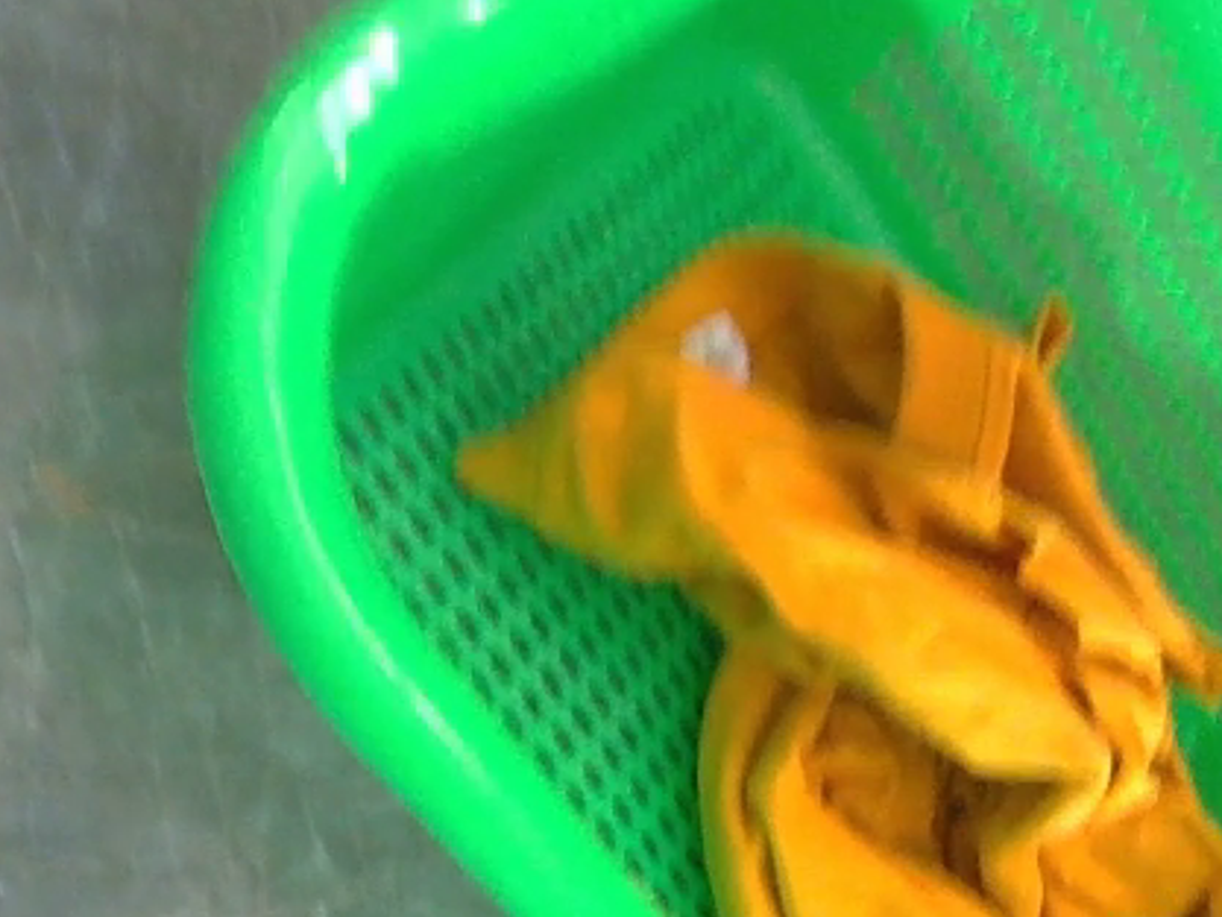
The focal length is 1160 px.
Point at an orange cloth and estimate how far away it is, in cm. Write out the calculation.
Location: (948, 792)
Edge pixels: (721, 911), (1153, 578)
Span in the image = √((1153 − 721)² + (911 − 578)²) = 545 px
Physical span ≈ 12.6 cm
Distance = focal length × physical span / span in the image = 1160 × 12.6 / 545 = 26.8 cm
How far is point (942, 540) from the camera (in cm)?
24.5
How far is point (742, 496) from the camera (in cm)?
22.5
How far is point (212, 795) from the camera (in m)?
0.225
